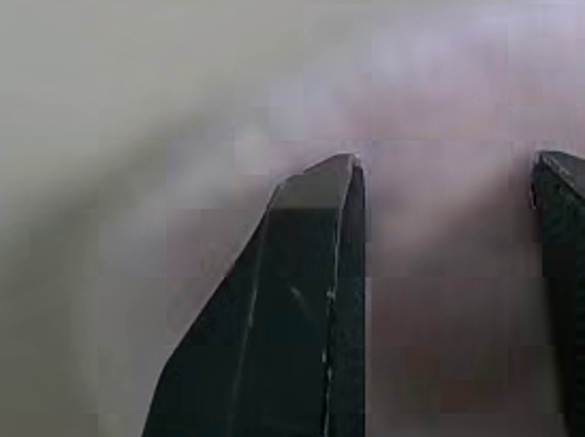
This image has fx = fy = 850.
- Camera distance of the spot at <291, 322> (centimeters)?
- 6.8 cm
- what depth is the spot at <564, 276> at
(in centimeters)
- 8.2 cm
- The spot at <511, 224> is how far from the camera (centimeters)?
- 9.8 cm
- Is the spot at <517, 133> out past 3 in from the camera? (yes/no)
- yes
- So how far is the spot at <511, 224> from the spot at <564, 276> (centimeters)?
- 1.8 cm
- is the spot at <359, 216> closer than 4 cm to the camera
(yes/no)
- no
